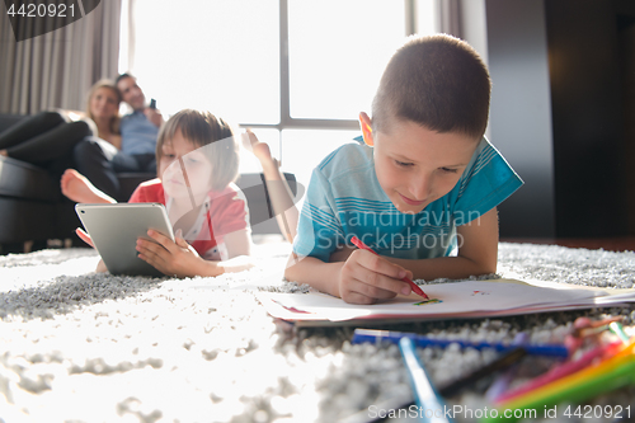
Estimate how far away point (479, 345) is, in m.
0.292
